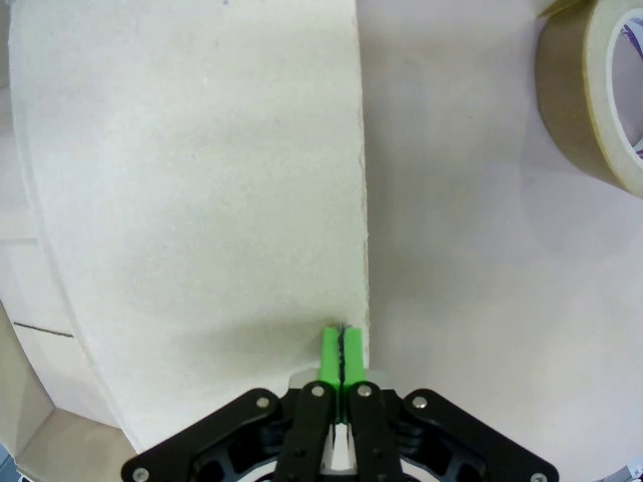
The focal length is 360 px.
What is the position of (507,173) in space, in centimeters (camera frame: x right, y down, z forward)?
(9.9, -4.1, 17.1)

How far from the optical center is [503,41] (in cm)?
14.4

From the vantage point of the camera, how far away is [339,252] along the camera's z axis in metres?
0.13

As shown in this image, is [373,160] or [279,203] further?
[373,160]

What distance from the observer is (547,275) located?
19.1cm

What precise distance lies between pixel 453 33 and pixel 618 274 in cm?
18.8

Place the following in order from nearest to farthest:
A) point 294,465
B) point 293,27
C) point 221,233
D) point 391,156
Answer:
point 294,465 < point 293,27 < point 221,233 < point 391,156

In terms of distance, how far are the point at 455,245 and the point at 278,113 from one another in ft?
0.42

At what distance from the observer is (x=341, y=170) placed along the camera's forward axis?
0.12 metres

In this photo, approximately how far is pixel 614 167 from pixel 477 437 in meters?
0.13

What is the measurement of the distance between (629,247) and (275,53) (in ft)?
0.79

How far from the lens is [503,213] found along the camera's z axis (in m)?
0.18

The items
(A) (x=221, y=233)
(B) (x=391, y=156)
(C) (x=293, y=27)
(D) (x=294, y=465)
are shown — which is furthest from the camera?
(B) (x=391, y=156)

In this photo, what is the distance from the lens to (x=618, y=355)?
0.685ft

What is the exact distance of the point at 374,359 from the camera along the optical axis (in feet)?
0.75

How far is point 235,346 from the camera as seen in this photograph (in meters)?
0.14

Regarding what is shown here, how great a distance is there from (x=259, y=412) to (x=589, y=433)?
346mm

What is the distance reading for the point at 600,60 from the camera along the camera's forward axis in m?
0.10

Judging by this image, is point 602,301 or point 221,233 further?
point 602,301

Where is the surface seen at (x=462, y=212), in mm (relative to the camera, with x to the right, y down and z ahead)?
(76, -20, 183)

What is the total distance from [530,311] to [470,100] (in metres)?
0.14

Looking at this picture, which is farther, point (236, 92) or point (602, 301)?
point (602, 301)

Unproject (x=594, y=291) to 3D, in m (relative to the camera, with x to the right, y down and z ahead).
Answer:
(0.183, 0.028, 0.191)
